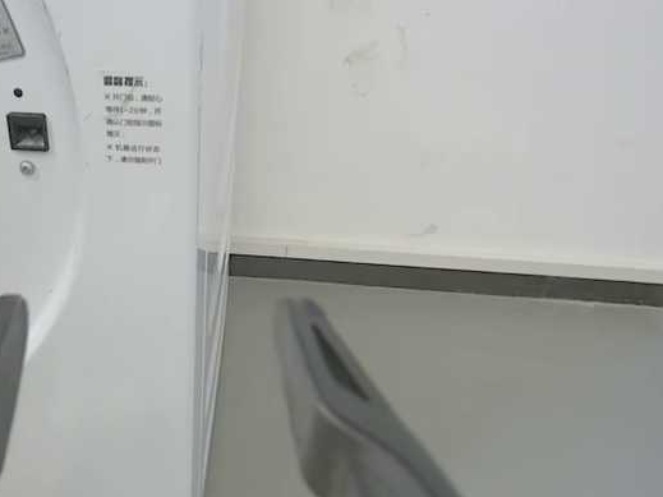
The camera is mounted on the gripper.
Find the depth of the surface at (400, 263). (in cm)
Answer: 106.4 centimetres
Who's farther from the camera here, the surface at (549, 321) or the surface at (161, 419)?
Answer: The surface at (549, 321)
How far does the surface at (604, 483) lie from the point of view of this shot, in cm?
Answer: 81.2 centimetres
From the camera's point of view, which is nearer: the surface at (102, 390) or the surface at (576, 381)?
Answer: The surface at (102, 390)
